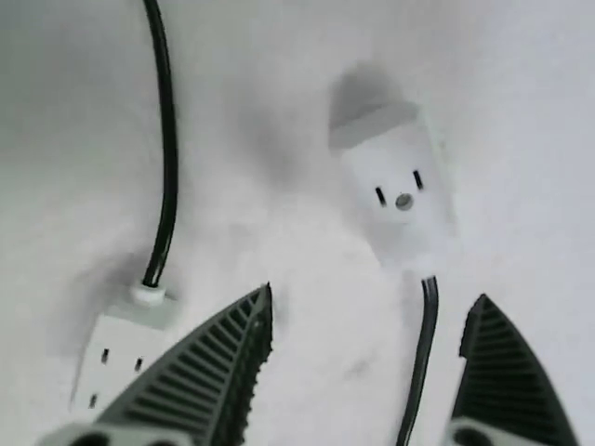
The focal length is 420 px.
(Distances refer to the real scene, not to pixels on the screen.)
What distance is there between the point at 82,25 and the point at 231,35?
0.05 metres

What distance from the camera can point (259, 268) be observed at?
0.17 meters

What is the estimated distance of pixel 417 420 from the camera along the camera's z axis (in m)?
0.20

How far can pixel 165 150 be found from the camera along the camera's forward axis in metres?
0.14

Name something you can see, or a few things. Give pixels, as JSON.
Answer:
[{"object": "socket cord", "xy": [423, 353]}, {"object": "outlet socket", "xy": [400, 190]}]

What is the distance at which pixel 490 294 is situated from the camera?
0.17 m

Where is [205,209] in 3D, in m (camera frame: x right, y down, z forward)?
(-0.034, -0.005, 0.156)

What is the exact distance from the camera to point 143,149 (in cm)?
14.8

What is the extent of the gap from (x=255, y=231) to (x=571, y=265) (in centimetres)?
12.7

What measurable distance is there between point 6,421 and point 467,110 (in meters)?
0.24

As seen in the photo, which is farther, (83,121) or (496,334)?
(83,121)

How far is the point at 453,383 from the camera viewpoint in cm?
18.8

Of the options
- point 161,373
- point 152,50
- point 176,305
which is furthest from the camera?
point 176,305

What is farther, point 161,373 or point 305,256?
point 305,256

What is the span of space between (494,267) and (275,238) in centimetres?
8.8

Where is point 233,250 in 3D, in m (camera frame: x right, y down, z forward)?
(-0.025, 0.010, 0.162)

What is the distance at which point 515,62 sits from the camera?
0.14 meters

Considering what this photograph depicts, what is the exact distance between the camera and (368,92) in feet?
0.47
